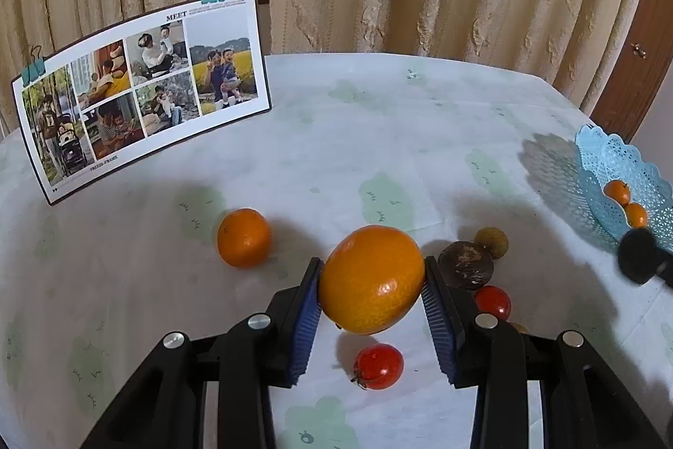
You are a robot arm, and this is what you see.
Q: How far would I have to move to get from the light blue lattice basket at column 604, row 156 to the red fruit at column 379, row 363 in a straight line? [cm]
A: approx. 40.4 centimeters
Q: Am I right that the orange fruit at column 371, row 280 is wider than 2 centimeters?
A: yes
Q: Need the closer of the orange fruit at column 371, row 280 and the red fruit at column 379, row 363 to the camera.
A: the orange fruit
